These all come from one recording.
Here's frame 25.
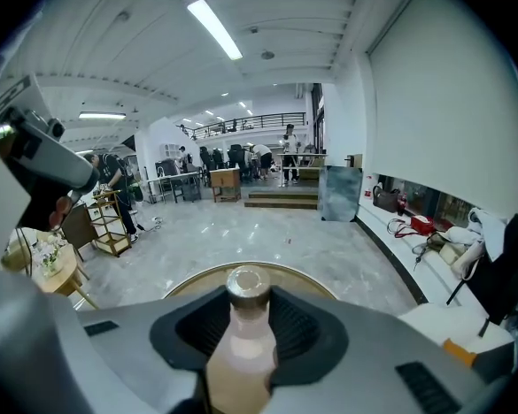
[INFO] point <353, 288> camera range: 0.76 metres
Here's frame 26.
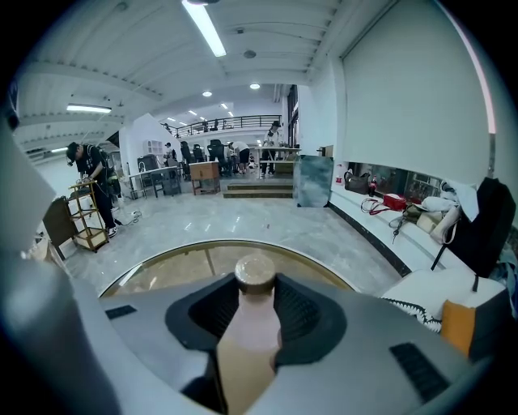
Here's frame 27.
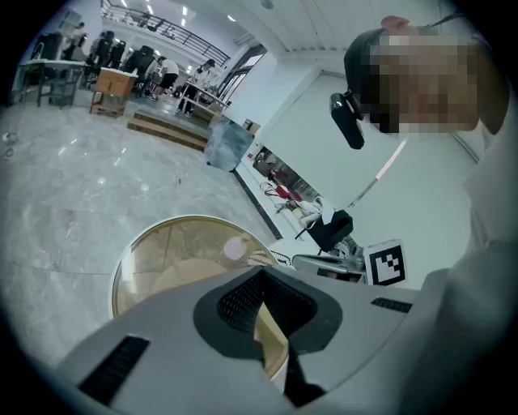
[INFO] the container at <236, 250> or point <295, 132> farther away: Point <295, 132>
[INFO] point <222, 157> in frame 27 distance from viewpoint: 1.89 metres
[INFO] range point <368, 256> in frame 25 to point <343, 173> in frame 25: 1.09 metres
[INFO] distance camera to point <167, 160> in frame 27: 1.26 metres
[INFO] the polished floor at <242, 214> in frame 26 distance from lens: 1.67 metres
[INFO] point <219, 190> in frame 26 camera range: 3.00 metres
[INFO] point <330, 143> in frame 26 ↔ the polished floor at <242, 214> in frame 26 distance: 1.77 metres
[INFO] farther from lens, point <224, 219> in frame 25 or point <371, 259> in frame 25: Point <224, 219> in frame 25
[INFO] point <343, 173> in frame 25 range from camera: 1.65 metres
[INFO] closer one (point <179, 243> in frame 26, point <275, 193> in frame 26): Point <179, 243> in frame 26
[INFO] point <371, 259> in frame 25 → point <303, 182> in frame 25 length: 2.75 metres
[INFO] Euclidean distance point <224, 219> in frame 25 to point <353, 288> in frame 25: 1.90 metres
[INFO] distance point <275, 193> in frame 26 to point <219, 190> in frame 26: 1.47 metres
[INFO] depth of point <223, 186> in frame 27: 1.68 metres
